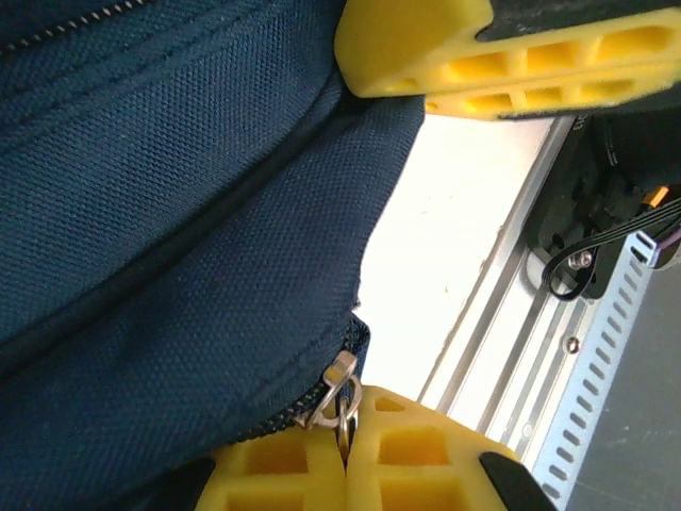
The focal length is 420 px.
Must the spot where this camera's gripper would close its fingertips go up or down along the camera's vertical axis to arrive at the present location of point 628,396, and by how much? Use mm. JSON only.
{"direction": "down", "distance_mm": 60}

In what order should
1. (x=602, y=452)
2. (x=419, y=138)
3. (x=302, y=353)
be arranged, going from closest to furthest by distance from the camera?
(x=302, y=353) < (x=419, y=138) < (x=602, y=452)

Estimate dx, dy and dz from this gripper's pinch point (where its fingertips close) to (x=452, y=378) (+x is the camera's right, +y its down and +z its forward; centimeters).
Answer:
(5.4, 2.7, 11.4)

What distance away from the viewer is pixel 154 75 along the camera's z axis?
62mm

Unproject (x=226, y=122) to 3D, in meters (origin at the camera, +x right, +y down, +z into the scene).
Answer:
(-0.019, -0.021, 0.069)

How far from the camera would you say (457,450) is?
0.07m

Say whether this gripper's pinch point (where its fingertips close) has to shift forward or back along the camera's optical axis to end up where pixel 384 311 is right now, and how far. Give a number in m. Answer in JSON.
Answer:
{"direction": "forward", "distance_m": 0.096}

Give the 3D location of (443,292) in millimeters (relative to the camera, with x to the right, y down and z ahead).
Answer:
(50, 19, 205)

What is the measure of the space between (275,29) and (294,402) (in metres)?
0.06

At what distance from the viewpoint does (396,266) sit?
0.19 m

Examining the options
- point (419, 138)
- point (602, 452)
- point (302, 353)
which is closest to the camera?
point (302, 353)

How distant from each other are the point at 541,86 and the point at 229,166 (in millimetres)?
58

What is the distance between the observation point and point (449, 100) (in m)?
0.09

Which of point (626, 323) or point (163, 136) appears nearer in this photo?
point (163, 136)

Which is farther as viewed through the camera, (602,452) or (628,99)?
(602,452)

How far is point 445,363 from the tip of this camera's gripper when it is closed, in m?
0.12

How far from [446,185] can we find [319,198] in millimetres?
151

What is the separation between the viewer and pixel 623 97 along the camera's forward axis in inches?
3.18

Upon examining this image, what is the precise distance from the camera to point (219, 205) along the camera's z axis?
7.1 centimetres

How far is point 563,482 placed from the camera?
0.24m

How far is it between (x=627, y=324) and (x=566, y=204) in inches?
4.05

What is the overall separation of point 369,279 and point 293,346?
4.96 inches

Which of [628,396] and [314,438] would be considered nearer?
[314,438]

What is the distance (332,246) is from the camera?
67 millimetres

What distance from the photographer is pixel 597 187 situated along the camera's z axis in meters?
0.25

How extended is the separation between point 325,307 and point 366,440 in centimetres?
2.3

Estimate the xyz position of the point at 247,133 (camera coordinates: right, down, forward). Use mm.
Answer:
(-16, -20, 71)
